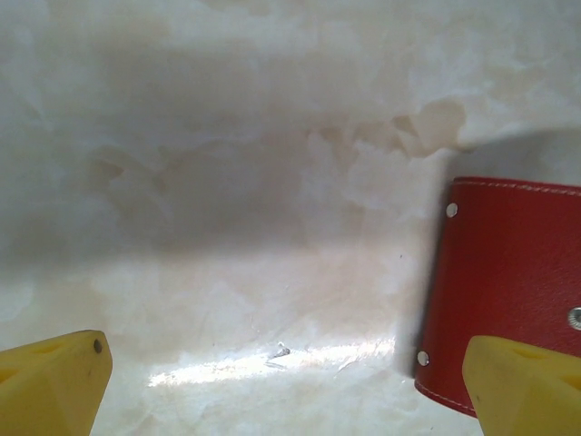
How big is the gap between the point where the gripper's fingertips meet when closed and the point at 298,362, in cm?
8.0

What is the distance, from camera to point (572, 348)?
0.463 feet

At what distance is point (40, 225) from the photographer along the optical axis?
0.14m

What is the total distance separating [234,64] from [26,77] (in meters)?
0.08

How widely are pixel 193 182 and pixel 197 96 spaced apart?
3.5cm

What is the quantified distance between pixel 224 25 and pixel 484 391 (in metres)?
0.16

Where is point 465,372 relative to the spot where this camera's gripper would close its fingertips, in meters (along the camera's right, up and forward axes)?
(0.048, -0.006, 0.001)

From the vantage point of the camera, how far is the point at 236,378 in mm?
161

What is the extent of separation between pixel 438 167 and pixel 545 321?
0.08 meters

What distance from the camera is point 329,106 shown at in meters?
0.16

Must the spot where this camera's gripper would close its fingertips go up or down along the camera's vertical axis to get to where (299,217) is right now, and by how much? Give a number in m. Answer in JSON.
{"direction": "up", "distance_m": 0.036}

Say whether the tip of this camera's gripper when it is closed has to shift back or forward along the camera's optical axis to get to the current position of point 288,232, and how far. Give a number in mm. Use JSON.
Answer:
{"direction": "forward", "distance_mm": 67}

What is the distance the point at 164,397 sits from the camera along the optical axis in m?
0.15

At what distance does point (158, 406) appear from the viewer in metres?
0.15

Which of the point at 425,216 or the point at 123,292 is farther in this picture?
the point at 425,216

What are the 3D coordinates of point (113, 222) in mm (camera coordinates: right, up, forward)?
(-70, 0, 145)

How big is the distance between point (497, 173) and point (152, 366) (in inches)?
7.47

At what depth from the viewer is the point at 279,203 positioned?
15.9cm

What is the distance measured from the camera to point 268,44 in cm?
15.3

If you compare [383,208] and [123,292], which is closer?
[123,292]

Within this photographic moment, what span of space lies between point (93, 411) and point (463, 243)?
0.15m

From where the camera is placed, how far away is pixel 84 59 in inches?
5.43

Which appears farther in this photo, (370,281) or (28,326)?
(370,281)

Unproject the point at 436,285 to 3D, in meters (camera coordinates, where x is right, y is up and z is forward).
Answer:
(0.074, -0.032, 0.174)

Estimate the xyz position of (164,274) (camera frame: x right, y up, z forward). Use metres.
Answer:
(-0.051, -0.023, 0.151)
